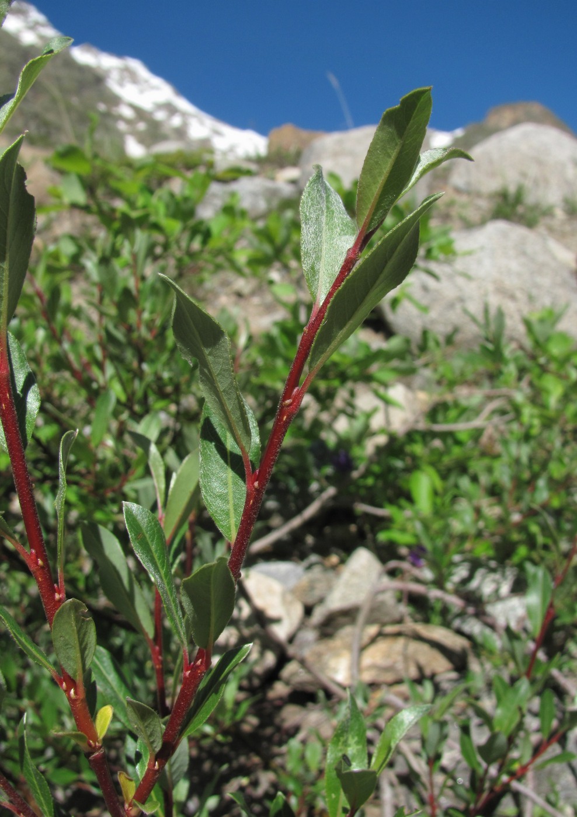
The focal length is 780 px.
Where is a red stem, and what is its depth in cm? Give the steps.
Location: (284, 414)
Edges: (230, 571), (360, 233)
Size in pixels = sqrt((360 - 230)**2 + (571 - 233)**2) = 362 px
Actual size ~ 9.1 cm
Distance = focal length * actual size / size in pixels = 780 * 9.1 / 362 = 19.6 cm
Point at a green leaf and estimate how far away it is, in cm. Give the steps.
Location: (211, 363)
Edges: (165, 275), (249, 450)
Size in pixels = sqrt((249 - 165)**2 + (450 - 275)**2) = 194 px
Actual size ~ 4.8 cm
Distance = focal length * actual size / size in pixels = 780 * 4.8 / 194 = 19.3 cm
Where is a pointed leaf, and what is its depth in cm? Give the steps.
Location: (369, 285)
Edges: (309, 363), (438, 194)
Size in pixels = sqrt((438 - 309)**2 + (363 - 194)**2) = 213 px
Actual size ~ 5.0 cm
Distance = focal length * actual size / size in pixels = 780 * 5.0 / 213 = 18.3 cm
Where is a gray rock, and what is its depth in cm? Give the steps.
Location: (388, 653)
Edges: (285, 668), (468, 647)
Size in pixels = sqrt((468 - 285)**2 + (668 - 647)**2) = 184 px
Actual size ~ 16.5 cm
Distance = focal length * actual size / size in pixels = 780 * 16.5 / 184 = 69.9 cm
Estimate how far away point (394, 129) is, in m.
0.18
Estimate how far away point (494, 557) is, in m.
0.74
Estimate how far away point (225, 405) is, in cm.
19.7
